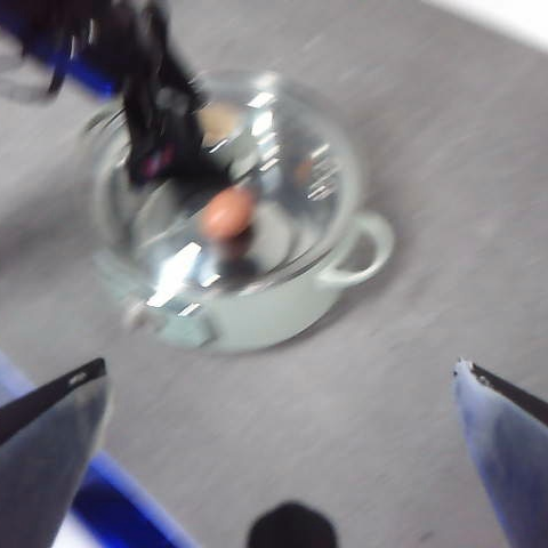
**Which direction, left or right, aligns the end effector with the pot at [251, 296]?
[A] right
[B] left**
[B]

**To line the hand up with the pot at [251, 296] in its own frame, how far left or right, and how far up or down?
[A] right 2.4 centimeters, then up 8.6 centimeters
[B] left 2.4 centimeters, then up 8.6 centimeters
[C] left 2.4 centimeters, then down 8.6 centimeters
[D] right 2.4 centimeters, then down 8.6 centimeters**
[C]

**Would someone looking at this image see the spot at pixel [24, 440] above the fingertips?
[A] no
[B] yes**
[A]

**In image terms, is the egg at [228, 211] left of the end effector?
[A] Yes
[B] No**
[A]

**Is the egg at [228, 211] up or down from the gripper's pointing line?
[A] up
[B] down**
[B]

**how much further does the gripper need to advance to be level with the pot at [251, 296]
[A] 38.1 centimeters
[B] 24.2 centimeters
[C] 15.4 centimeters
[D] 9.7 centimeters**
[B]

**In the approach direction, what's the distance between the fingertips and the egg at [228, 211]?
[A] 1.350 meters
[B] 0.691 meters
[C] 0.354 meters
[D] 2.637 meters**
[C]

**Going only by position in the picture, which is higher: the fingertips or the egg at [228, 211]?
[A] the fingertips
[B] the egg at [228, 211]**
[B]

